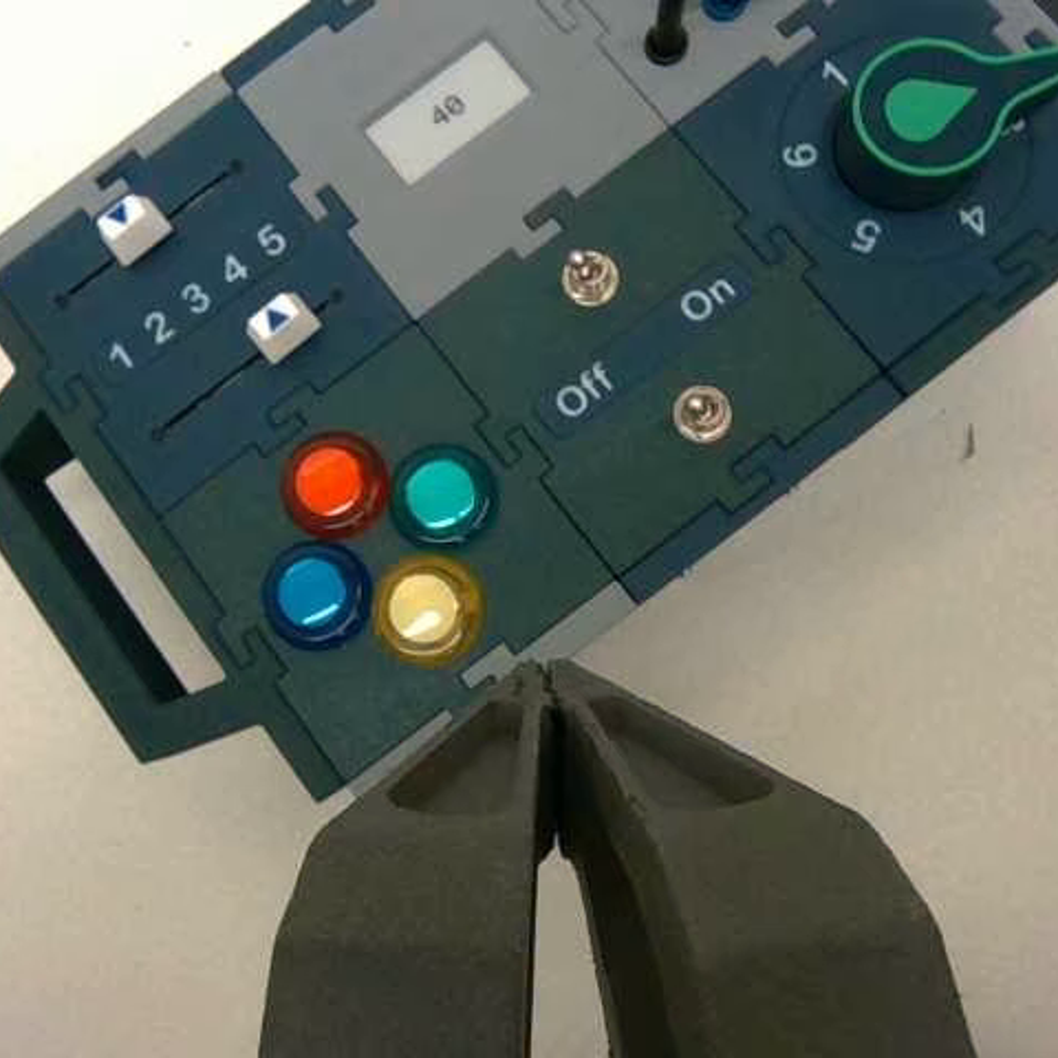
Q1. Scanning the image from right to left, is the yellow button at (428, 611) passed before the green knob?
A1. No.

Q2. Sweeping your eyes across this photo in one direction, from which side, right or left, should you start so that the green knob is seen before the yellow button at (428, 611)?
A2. Right.

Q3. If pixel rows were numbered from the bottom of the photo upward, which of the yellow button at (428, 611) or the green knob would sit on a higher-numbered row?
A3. The green knob.

